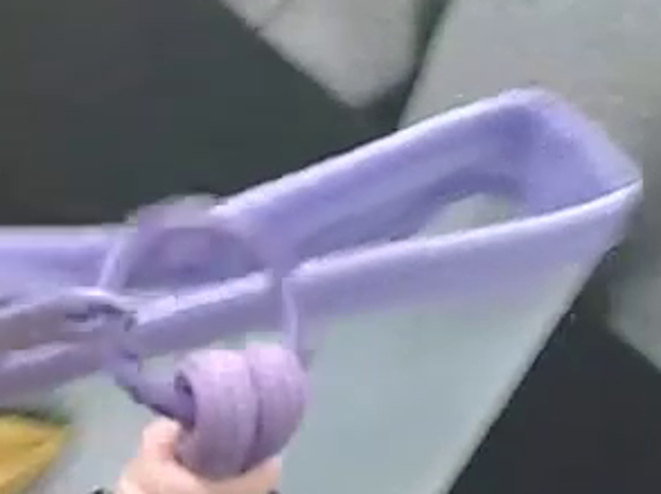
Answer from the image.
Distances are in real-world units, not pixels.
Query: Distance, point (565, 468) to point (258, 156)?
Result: It comes to 19 centimetres.
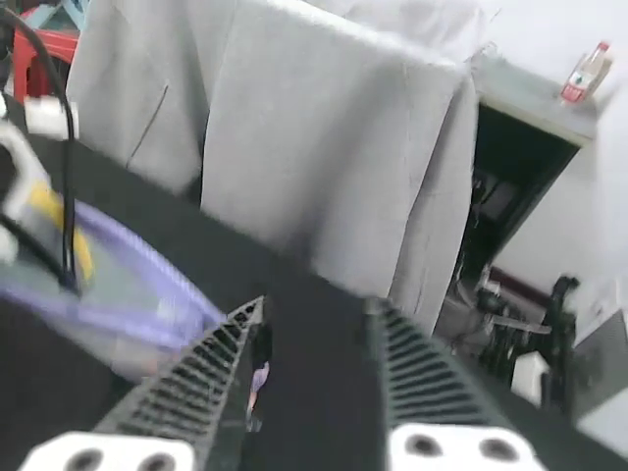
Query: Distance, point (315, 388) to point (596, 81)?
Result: It comes to 151 centimetres.
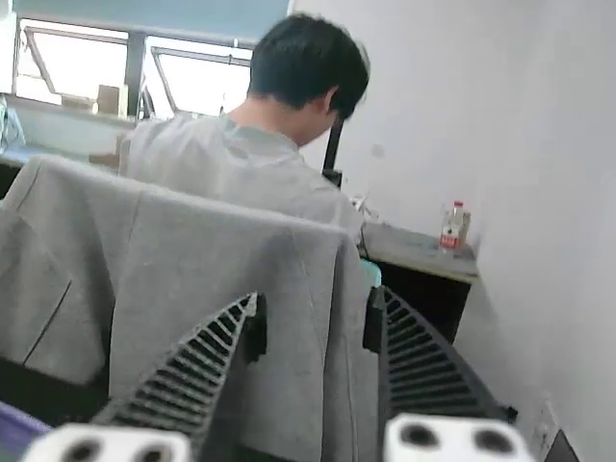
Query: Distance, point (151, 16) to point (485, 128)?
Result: It comes to 195 centimetres.
